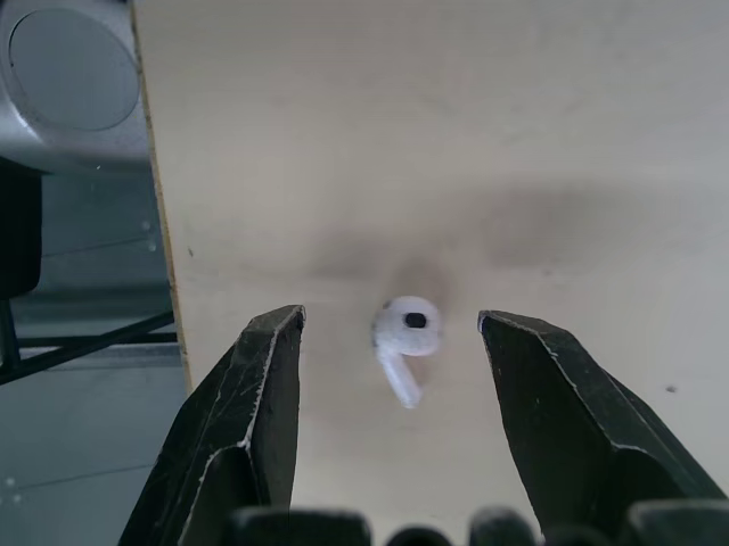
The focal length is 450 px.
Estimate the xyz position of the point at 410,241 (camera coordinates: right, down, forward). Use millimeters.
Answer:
(11, -8, 111)

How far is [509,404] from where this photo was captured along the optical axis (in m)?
0.086

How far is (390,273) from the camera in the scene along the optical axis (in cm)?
11.1

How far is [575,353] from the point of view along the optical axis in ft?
0.239

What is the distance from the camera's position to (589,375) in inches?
2.68

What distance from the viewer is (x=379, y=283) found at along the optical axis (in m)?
0.111

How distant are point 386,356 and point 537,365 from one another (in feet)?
0.121

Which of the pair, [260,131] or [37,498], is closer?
[260,131]

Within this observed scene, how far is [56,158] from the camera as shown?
0.220m

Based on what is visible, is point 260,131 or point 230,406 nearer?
point 230,406

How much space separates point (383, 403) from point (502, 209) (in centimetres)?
5.5

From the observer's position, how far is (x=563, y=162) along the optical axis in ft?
0.353

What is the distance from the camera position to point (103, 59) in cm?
21.5

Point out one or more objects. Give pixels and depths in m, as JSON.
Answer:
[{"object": "short stem", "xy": [399, 378], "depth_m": 0.103}]

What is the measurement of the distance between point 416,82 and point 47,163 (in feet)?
0.690

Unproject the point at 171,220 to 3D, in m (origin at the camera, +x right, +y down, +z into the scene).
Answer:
(-0.048, -0.013, 0.110)

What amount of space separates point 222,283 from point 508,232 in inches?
2.86

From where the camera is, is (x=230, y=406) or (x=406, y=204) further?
(x=406, y=204)
